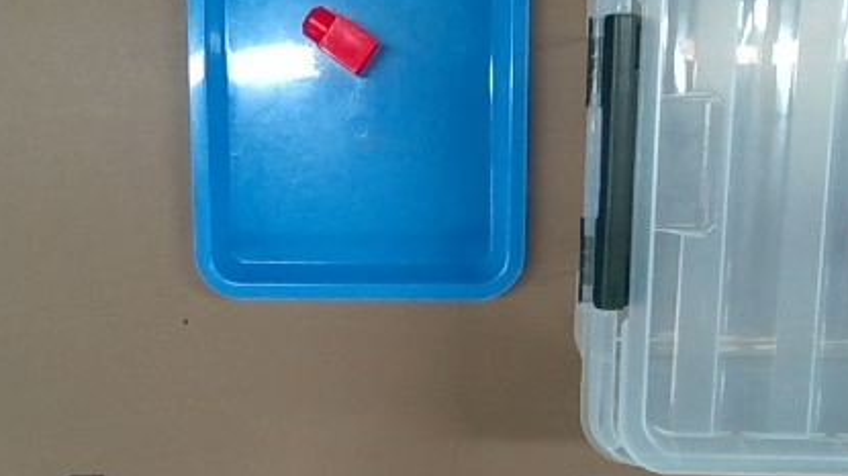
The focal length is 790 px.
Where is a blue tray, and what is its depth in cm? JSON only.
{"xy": [344, 211], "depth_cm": 65.9}
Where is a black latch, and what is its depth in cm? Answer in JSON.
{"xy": [609, 158], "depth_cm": 47.8}
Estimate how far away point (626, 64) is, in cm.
47.0
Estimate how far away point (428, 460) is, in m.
0.687
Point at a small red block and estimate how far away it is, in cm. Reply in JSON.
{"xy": [338, 39], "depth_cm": 61.1}
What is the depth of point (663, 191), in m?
0.497
